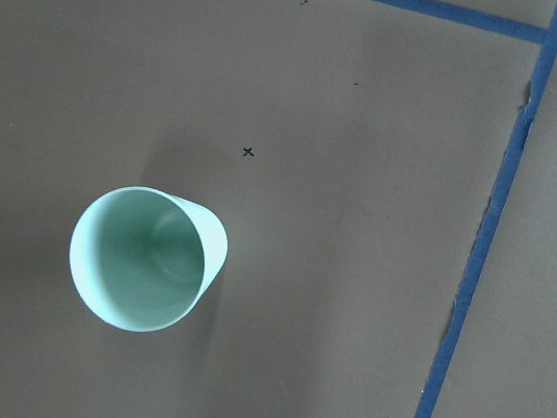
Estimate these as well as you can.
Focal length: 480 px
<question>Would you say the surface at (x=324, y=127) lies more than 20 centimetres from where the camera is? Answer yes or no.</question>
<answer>Yes</answer>
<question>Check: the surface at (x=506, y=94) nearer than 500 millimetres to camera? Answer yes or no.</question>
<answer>Yes</answer>
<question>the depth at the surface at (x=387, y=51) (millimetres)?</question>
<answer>311 millimetres</answer>
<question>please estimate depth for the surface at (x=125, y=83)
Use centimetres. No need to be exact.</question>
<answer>34 centimetres</answer>
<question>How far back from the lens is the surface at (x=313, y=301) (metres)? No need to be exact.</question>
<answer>0.32 metres</answer>
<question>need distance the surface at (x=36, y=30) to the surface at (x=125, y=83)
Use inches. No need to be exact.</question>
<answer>3 inches</answer>
